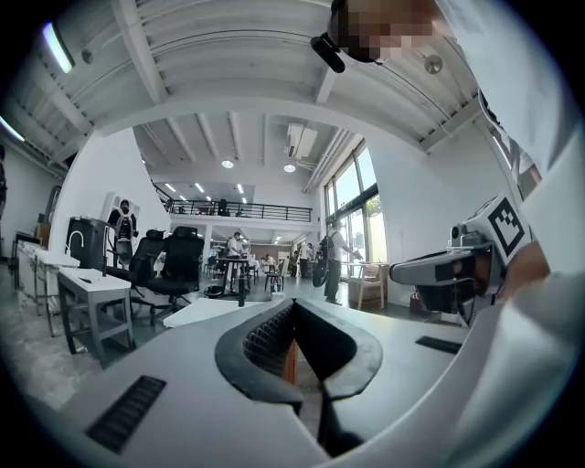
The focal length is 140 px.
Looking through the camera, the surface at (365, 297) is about 2.03 m away.
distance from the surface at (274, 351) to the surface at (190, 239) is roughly 1.68 m
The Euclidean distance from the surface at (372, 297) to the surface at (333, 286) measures 0.73 m.
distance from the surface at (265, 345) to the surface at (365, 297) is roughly 2.53 m
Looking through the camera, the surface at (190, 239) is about 1.33 m away.
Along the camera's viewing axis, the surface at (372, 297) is 2.05 m out.
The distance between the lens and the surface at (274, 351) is 0.08 m.
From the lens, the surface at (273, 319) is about 0.08 m away.
